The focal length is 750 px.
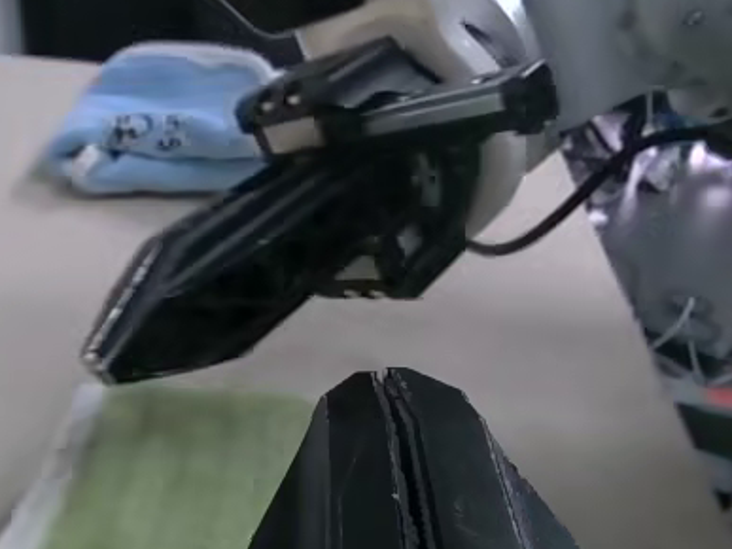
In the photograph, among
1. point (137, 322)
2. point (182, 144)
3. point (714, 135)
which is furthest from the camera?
point (182, 144)

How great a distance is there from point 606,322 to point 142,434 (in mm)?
197

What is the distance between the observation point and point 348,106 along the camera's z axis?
17.5 cm

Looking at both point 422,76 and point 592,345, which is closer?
point 422,76

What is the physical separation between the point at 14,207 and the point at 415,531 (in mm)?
369

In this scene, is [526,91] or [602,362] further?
[602,362]

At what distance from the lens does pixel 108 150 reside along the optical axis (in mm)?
399

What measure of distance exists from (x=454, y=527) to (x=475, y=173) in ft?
0.451

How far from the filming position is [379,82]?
0.180 m

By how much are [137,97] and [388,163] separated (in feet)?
0.959

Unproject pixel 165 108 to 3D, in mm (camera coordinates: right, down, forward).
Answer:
(-111, -92, 415)

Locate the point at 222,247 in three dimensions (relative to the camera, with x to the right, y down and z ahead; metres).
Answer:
(-0.031, -0.006, 0.161)

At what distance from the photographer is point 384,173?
183 mm

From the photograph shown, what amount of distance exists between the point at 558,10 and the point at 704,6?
0.038m

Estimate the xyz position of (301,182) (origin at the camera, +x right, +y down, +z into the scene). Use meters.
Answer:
(-0.015, -0.021, 0.178)

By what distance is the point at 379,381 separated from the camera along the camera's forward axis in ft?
0.289

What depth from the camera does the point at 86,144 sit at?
409 mm

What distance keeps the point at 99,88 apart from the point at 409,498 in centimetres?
42.9

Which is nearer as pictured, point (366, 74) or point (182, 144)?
point (366, 74)

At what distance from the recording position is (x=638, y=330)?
0.318 metres

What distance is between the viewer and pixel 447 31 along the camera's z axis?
7.47 inches

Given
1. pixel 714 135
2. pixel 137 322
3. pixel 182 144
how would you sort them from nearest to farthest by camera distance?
pixel 137 322 → pixel 714 135 → pixel 182 144

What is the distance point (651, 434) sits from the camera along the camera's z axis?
258mm
